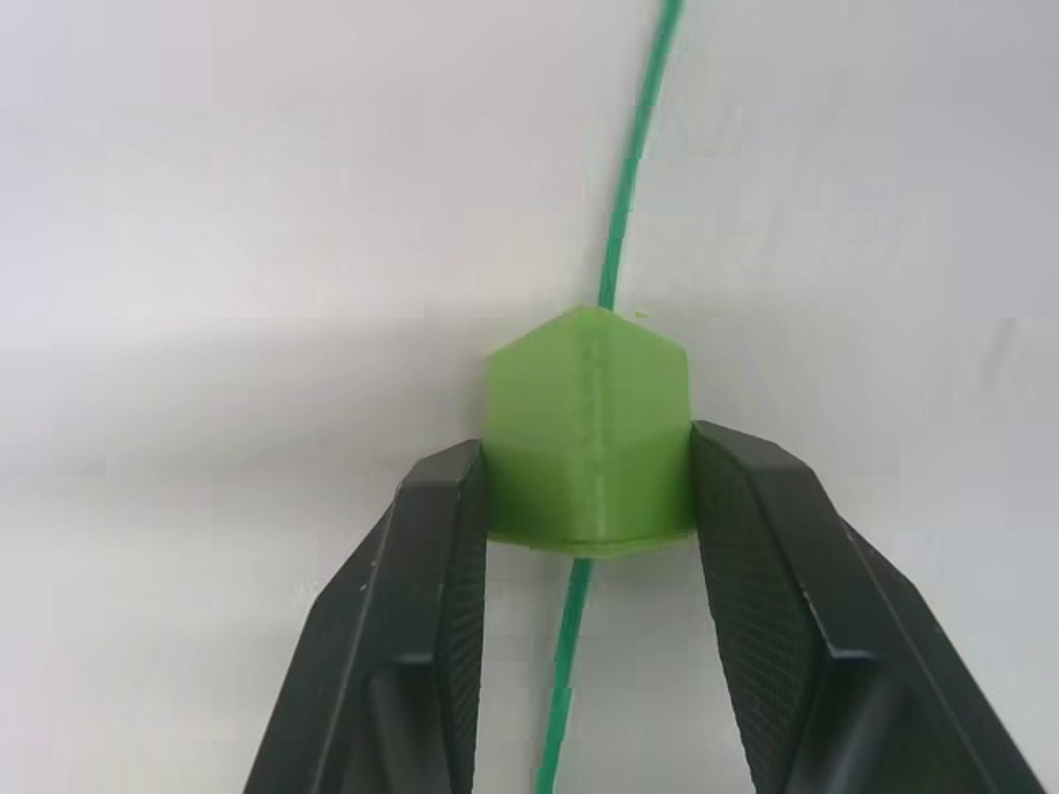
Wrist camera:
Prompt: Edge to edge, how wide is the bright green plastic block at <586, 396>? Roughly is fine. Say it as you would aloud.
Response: three centimetres

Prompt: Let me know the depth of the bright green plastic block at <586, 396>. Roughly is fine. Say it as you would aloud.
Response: eight centimetres

